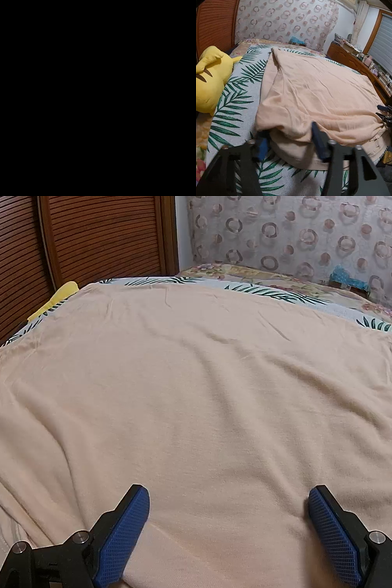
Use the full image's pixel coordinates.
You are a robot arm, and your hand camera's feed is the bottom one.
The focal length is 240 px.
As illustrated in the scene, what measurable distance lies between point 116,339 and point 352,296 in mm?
1382

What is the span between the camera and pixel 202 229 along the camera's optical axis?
74.70 inches

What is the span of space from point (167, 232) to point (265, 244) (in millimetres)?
966

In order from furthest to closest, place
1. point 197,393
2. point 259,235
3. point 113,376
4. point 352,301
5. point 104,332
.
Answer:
point 259,235, point 352,301, point 104,332, point 113,376, point 197,393

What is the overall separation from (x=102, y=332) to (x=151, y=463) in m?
0.194

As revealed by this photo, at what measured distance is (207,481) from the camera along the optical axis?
0.119 metres

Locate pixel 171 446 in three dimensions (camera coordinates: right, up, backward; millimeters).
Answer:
(-15, -32, -140)

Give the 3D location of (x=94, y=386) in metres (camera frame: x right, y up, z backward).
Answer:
(-0.086, 0.007, -0.192)

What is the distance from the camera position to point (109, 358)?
0.719ft

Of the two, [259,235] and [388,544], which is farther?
[259,235]

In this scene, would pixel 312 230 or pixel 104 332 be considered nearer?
pixel 104 332

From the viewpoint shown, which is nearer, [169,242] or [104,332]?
[104,332]

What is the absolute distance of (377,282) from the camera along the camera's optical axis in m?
1.380

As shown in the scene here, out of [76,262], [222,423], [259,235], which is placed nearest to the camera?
[222,423]

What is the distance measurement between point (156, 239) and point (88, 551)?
57.18 inches

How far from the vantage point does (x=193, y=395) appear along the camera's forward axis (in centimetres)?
16.7

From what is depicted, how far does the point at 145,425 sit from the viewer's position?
0.506 ft

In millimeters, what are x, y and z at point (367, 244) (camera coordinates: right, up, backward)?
(1248, 1238, -1261)

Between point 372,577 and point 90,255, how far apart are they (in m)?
1.178

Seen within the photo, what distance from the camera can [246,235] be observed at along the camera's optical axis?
1.751 metres

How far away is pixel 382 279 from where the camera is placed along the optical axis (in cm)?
133.7

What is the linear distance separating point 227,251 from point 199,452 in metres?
2.258

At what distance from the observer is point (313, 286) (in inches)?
46.64
